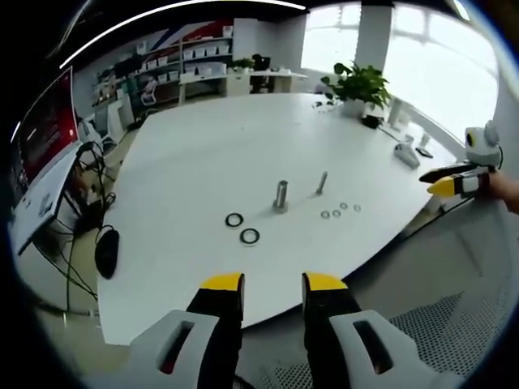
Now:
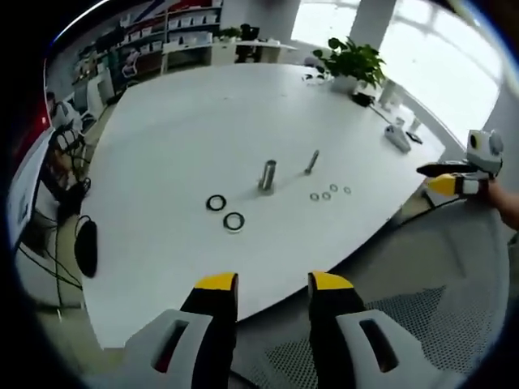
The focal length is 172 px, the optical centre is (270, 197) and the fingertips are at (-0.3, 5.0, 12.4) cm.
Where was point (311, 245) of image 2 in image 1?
[322, 258]
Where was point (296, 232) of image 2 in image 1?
[307, 246]
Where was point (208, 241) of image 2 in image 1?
[223, 254]
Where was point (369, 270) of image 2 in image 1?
[380, 280]
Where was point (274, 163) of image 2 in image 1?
[286, 183]
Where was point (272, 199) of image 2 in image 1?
[285, 217]
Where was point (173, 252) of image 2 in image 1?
[191, 261]
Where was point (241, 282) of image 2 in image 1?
[247, 283]
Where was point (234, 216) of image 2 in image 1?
[250, 232]
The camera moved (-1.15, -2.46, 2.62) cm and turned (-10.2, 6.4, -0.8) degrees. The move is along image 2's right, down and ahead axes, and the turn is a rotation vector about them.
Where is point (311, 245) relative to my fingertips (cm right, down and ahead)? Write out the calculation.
Same point in image 1: (322, 258)
Lens distortion: too large to triangulate
Depth by eye ≈ 27.2 cm
Right of the camera ≈ 6.8 cm
Down from the camera ≈ 7.9 cm
Offset = (right, down, depth) - fingertips = (6.8, 7.9, 27.2) - (-0.3, 5.0, 12.4) = (7.1, 2.9, 14.8) cm
Between the fingers? no
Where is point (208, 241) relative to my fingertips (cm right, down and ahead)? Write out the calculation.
Same point in image 1: (223, 254)
Lens distortion: small
Without the rotation = (223, 254) rotated by (10.2, -6.4, 0.8) degrees = (203, 222)
Disparity in y = 222 - 241 = -19 px
Pixels from centre = 222 - 197 = 25 px
Depth = (focal length * move down - pixels from centre * move ahead) / disparity = (172 * (-2.46) - 25 * 2.62) / (-19) = (-423.12 - 65.5) / (-19) = -488.62 / (-19) = 25.7 cm
Right of the camera ≈ -10.0 cm
Down from the camera ≈ 7.0 cm
Offset = (right, down, depth) - fingertips = (-10.0, 7.0, 25.7) - (-0.3, 5.0, 12.4) = (-9.7, 2.0, 13.3) cm
Between the fingers? no
